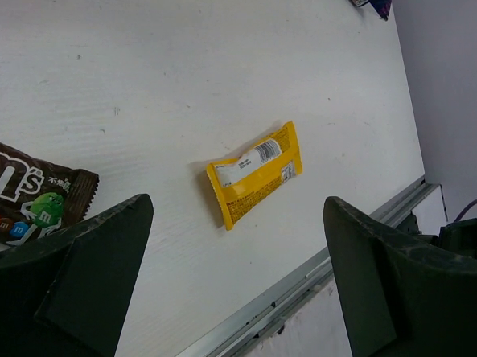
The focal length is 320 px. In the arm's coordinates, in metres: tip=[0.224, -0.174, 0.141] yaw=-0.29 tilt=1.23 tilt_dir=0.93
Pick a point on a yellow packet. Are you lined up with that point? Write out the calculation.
Yellow packet: at (243, 180)
Going straight down, the gripper lands at: (124, 212)
Offset right in the picture ≈ 0.101 m
Offset up in the picture ≈ 0.034 m
Picture right, in the arm's axes = (cos(yaw), sin(yaw)) = (cos(-0.29), sin(-0.29)) = (0.958, -0.286)
Picture up, in the arm's axes = (-sin(yaw), cos(yaw)) = (0.286, 0.958)
Move = offset right * picture right + offset up * picture up = 0.101 * (0.958, -0.286) + 0.034 * (0.286, 0.958) = (0.106, 0.004) m
New position = tip + move = (0.224, -0.174) + (0.106, 0.004) = (0.330, -0.170) m
Length of the move = sqrt(0.106^2 + 0.004^2) = 0.106 m
Lined up (within 0.02 m)? 0.106 >= 0.02, so no
